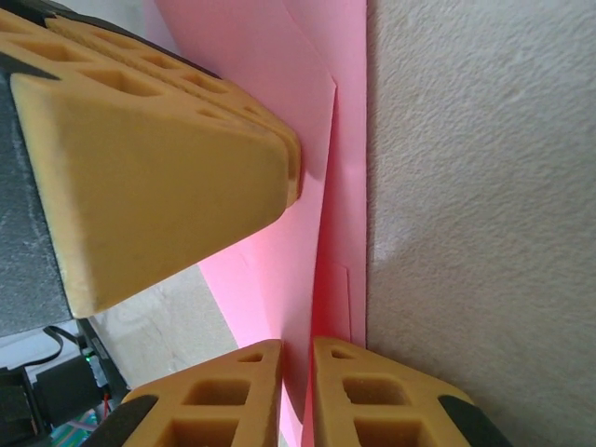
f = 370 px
<question>The gripper should point straight at the paper seen at (x=284, y=50). How far must it move in each in-plane direction, in centimetres?</question>
<answer>Left by 0.3 cm; up by 7.0 cm</answer>
<question>How far is the paper seen at (x=284, y=50) in front of your fingers, counting only the direction they point, in centimetres?</question>
<answer>2.0 cm</answer>
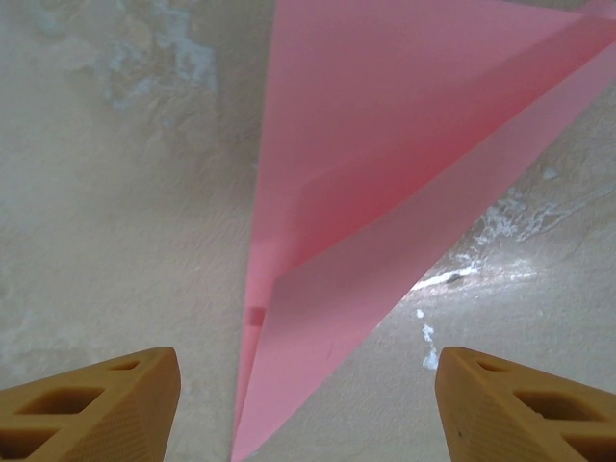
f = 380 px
<question>The gripper should point straight at the paper seen at (x=409, y=108). How far must it move in each in-plane direction, in centimetres?</question>
<answer>Right by 3.0 cm; up by 5.4 cm</answer>
<question>How far is the paper seen at (x=409, y=108) in front of your fingers, counting only the direction they point, in centimetres?</question>
<answer>4.9 cm</answer>
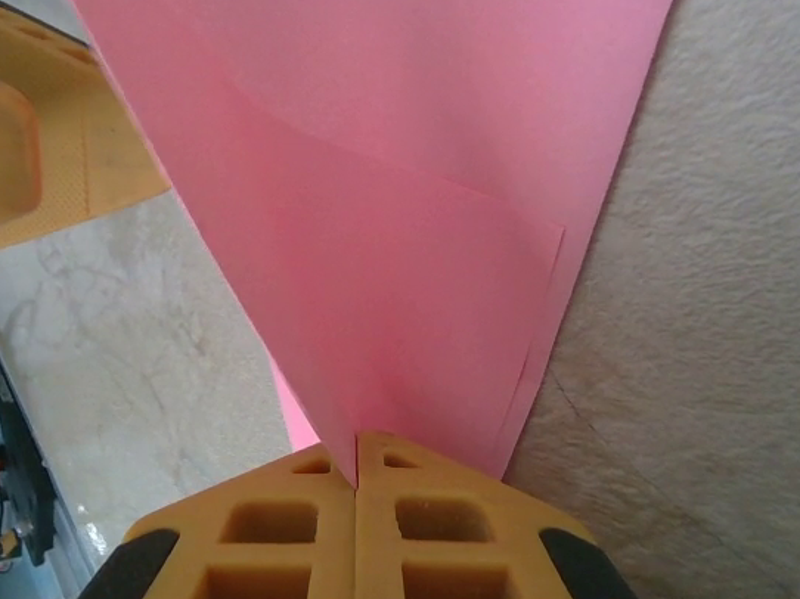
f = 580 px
<question>The gripper should point straight at the pink paper seen at (x=381, y=96). How far must it move in each in-plane direction, in centimetres?</question>
<answer>Right by 0.3 cm; up by 5.3 cm</answer>
<question>How far is the pink paper seen at (x=381, y=96) in front of your fingers, counting only the direction they point, in centimetres?</question>
<answer>2.6 cm</answer>
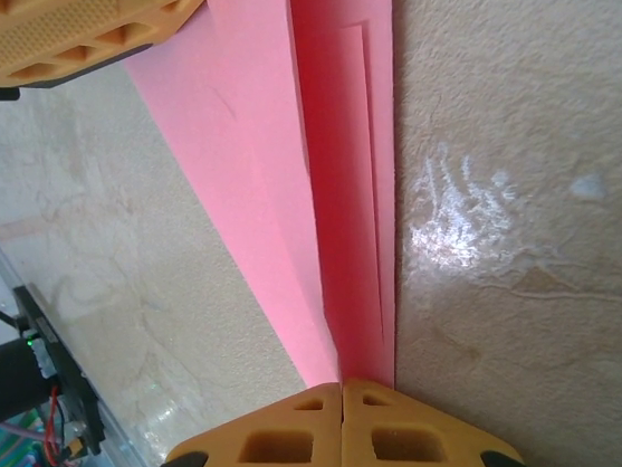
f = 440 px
<question>The gripper should point straight at the pink paper seen at (x=225, y=110). How far must it move in each in-plane direction, in centimetres?</question>
<answer>Left by 2.8 cm; up by 5.4 cm</answer>
<question>How far is the pink paper seen at (x=225, y=110) in front of your fingers, counting only the direction they point, in centimetres?</question>
<answer>3.5 cm</answer>
